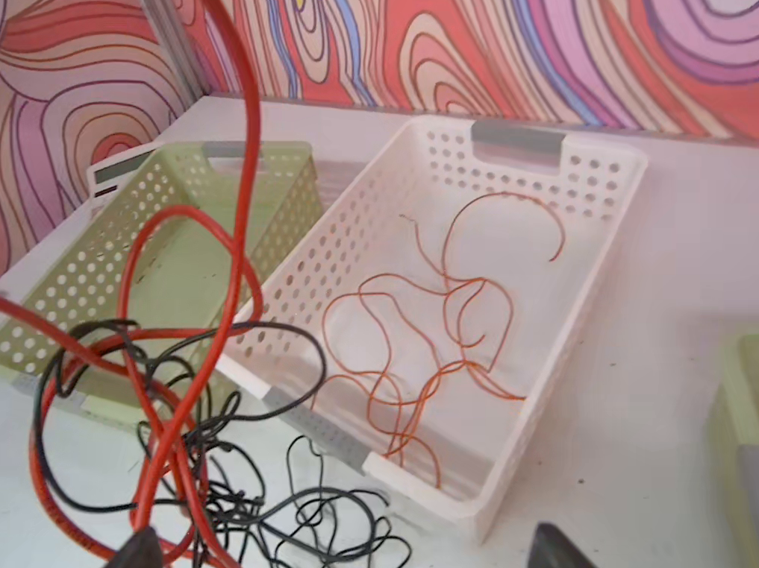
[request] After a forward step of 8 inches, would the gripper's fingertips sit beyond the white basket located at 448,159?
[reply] No.
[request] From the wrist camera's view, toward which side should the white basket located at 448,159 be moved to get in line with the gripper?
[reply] Left.
